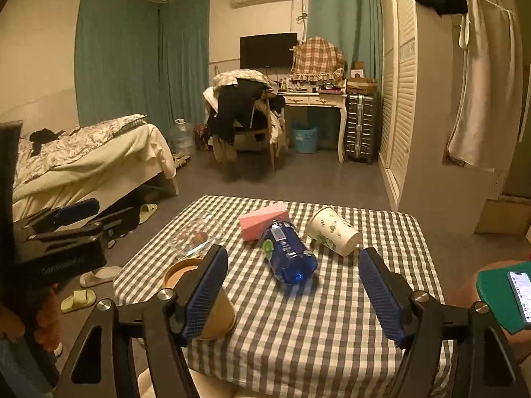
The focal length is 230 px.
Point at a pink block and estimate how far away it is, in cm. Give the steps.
Pixel: (253, 222)
Edge pixels: (241, 230), (287, 213)
Apparent span = sqrt((287 - 241)**2 + (230 - 213)**2) = 49 px
True span ~ 9.2 cm
Distance = focal length * true span / apparent span = 230 * 9.2 / 49 = 43.2 cm
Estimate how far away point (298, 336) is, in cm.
25.6
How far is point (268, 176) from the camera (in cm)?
201.3
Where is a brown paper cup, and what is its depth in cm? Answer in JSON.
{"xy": [220, 323], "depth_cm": 24.6}
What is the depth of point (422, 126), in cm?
99.5
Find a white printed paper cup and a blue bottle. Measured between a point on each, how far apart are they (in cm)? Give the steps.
White printed paper cup: at (326, 225), depth ~ 39.6 cm
Blue bottle: at (293, 264), depth ~ 31.9 cm
Difference across the image ~ 7.3 cm
Depth difference = 39.6 - 31.9 = 7.7 cm
Distance = sqrt(difference across the image**2 + depth difference**2) = sqrt(7.3**2 + 7.7**2) = 10.6 cm
